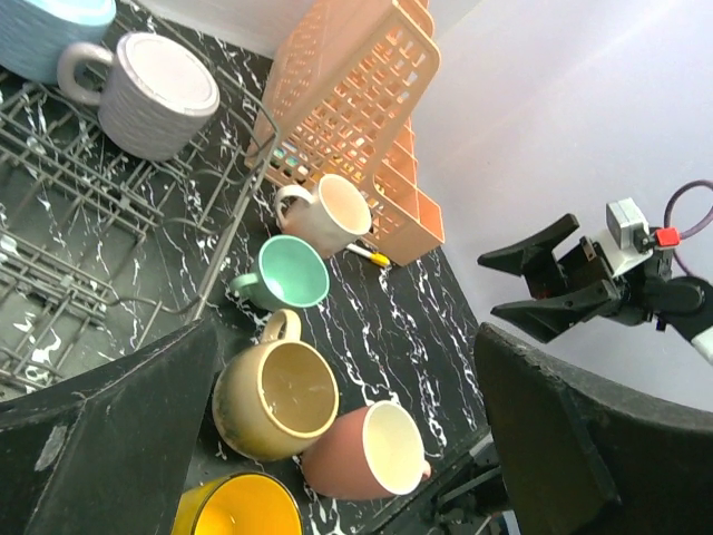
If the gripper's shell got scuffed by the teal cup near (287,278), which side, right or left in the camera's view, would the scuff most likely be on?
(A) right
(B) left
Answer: (B) left
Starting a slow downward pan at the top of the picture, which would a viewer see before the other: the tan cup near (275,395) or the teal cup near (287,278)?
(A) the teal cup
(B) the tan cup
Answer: (A) the teal cup
